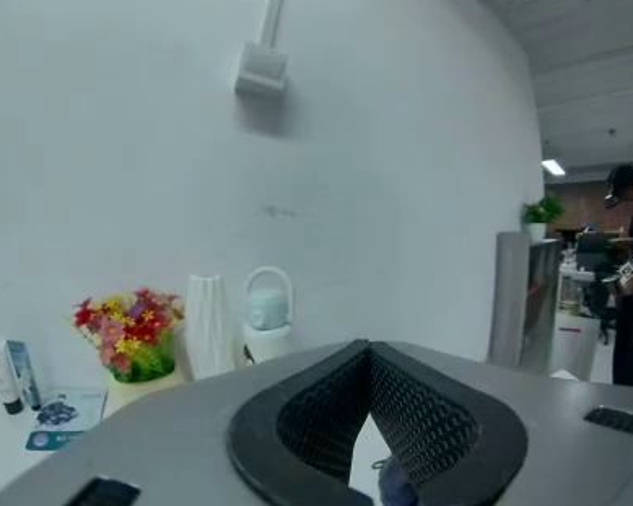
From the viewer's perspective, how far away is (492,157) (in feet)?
2.795

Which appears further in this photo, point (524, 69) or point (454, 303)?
point (524, 69)

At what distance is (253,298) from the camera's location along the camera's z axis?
1.262 feet

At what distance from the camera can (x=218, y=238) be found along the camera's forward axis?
1.394 ft

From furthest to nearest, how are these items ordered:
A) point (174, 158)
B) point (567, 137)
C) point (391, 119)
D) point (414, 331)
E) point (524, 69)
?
1. point (567, 137)
2. point (524, 69)
3. point (414, 331)
4. point (391, 119)
5. point (174, 158)

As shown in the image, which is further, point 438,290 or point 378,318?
point 438,290

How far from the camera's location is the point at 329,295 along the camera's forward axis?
0.539m

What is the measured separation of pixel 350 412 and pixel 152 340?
309mm

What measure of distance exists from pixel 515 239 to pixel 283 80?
1.062m

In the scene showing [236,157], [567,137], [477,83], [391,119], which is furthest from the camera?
[567,137]

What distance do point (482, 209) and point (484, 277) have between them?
29.1cm

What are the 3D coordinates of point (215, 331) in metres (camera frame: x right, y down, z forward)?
(-0.148, 0.115, 0.352)

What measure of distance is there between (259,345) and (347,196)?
1.150 ft

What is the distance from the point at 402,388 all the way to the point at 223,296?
1.106 ft

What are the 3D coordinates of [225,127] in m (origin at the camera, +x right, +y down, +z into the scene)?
(-0.171, -0.219, 0.402)

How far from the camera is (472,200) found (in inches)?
31.00

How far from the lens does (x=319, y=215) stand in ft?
1.667

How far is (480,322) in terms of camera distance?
904mm

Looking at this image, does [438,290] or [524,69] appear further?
[524,69]

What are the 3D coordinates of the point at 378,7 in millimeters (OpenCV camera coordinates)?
(154, -734, 500)

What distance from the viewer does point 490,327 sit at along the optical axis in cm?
96.1

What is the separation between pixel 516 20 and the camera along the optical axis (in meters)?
0.895

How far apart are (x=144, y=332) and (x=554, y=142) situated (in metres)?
4.693
